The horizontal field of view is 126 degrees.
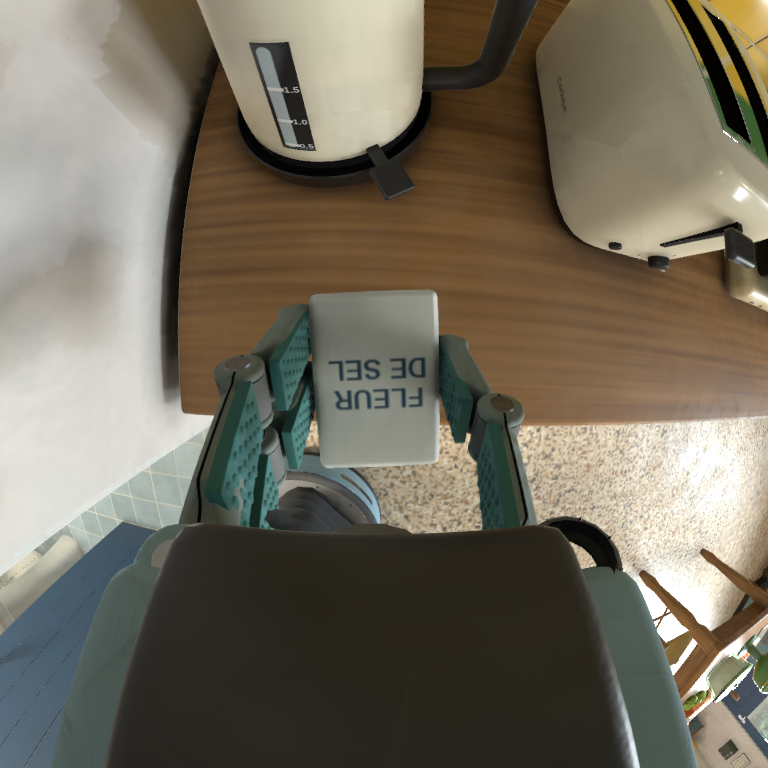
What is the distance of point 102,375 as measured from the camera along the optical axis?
0.684 feet

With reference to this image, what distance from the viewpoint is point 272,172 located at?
256 mm

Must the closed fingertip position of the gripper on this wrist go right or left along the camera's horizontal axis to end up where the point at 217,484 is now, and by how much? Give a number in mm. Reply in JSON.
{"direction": "left", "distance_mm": 26}

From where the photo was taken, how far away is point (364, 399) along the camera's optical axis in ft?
0.435

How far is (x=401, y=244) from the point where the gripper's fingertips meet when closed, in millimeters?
189

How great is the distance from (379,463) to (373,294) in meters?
0.066

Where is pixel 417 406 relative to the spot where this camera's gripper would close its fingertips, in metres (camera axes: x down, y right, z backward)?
(0.013, 0.017, -0.001)

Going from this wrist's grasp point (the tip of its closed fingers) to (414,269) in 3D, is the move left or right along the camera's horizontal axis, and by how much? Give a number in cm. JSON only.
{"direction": "right", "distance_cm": 3.0}

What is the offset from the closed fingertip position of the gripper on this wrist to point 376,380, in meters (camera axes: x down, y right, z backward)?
(0.003, 0.001, 0.001)

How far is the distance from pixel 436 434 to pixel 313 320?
65mm

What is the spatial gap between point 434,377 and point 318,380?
4.4 cm

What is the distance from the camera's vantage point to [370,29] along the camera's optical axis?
11.1cm

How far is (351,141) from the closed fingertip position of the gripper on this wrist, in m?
0.194

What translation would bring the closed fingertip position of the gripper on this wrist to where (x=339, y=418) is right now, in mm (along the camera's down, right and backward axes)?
(17, -14, -1)

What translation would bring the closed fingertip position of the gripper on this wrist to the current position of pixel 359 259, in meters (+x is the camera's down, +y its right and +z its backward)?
(-0.102, -0.017, -0.150)

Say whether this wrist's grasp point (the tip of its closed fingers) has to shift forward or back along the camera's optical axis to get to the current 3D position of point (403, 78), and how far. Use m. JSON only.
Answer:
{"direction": "forward", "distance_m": 0.034}

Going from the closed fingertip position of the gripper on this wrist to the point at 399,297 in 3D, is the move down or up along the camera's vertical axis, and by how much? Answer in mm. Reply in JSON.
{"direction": "up", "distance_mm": 28}

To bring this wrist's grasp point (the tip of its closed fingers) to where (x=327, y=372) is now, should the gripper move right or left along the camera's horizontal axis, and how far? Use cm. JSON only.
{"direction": "left", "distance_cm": 1.8}

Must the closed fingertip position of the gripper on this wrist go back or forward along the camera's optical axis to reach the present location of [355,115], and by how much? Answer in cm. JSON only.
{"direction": "forward", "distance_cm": 5.0}

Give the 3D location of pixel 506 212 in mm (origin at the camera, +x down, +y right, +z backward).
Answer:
(-156, 112, -278)
